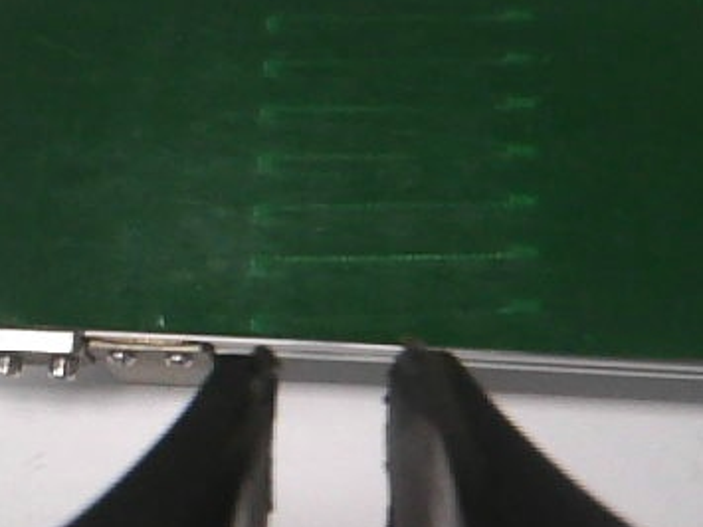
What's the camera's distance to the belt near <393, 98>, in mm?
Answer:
282 mm, roughly.
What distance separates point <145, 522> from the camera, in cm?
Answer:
8.0 cm or so.
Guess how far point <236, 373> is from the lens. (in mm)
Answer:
About 113 mm from the camera.
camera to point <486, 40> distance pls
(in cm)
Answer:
Somewhere near 28.8 cm.
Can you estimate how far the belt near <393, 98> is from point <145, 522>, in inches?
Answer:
Straight line: 8.5 in.
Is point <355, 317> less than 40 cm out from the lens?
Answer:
yes
